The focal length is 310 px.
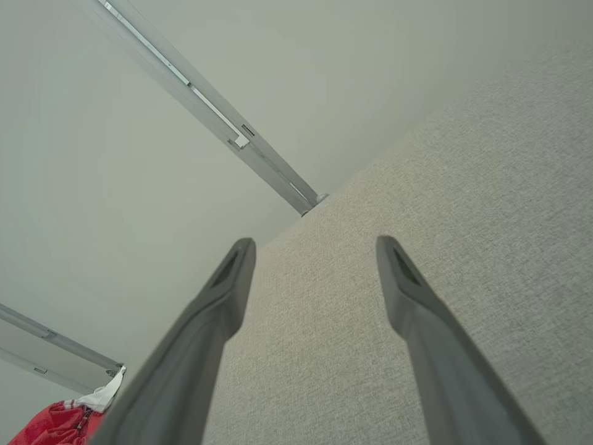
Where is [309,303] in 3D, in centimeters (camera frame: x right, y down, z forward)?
(1.3, 8.4, 31.3)

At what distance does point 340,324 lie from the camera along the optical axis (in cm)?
26.6

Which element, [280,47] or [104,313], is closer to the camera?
[280,47]

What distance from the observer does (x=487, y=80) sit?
0.38m

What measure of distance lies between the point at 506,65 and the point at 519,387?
0.38 metres

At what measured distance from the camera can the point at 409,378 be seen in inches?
7.79

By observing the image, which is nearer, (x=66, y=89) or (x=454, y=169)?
(x=454, y=169)

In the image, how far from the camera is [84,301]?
1.03 metres

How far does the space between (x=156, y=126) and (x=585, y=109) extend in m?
0.76

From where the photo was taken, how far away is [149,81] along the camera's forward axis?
665 millimetres

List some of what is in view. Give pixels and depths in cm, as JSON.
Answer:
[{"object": "garment", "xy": [65, 419], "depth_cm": 49.4}]

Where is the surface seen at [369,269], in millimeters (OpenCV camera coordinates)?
(69, 45, 286)

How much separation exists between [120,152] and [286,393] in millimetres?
723

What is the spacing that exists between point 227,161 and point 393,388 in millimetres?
667

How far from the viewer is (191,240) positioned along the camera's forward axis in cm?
89.2

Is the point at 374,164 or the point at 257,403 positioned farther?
the point at 374,164

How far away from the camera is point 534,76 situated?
310 mm

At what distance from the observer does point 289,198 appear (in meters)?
0.82
